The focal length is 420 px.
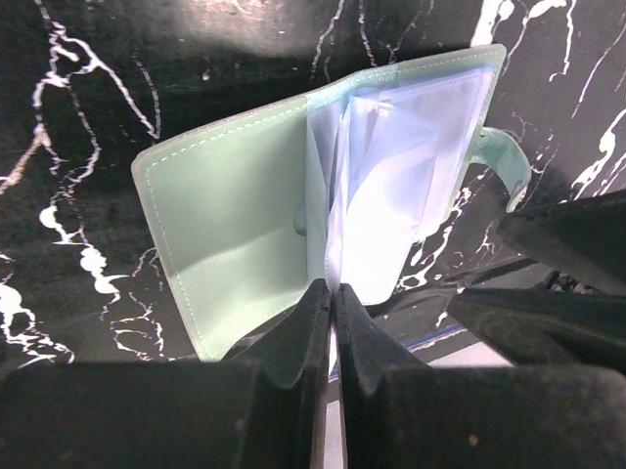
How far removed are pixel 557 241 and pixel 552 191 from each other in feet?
0.51

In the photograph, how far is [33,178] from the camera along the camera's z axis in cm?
13.9

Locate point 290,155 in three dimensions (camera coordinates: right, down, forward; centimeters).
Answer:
(-0.9, -3.1, 16.7)

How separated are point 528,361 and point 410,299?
18.8 cm

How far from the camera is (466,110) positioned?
0.589ft

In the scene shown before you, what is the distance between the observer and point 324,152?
16.2 centimetres

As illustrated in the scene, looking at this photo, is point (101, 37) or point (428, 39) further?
point (428, 39)

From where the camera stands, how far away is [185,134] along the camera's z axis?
14.6 cm

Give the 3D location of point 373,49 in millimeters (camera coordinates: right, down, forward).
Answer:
(22, -68, 154)

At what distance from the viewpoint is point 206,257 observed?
187 millimetres

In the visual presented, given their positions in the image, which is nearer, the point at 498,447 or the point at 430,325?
the point at 498,447

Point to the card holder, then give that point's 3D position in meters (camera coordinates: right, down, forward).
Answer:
(225,225), at (-0.036, -0.004, 0.178)

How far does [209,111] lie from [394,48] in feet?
0.24

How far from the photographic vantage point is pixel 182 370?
0.03 meters

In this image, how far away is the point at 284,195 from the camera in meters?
0.18

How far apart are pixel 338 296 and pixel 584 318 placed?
6.6cm

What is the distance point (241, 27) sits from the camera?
13.1 centimetres

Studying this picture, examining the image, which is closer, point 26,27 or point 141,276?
point 26,27
